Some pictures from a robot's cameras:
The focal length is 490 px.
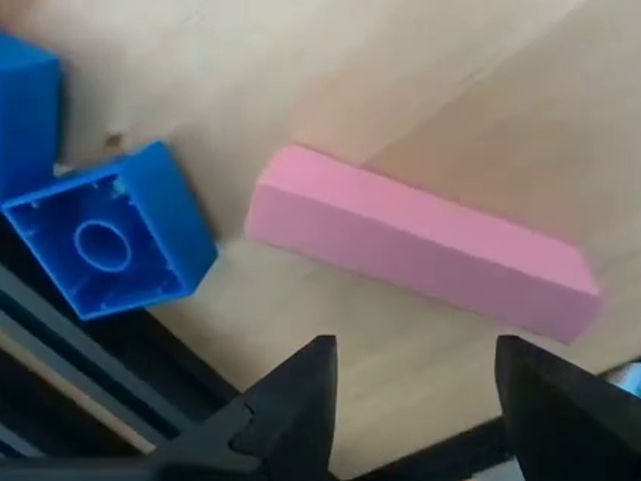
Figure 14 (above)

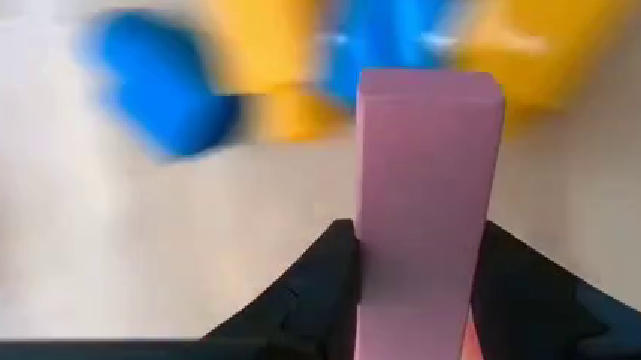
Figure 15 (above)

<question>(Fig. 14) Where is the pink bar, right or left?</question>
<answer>Right.</answer>
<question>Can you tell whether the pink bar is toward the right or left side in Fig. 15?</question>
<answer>Right.</answer>
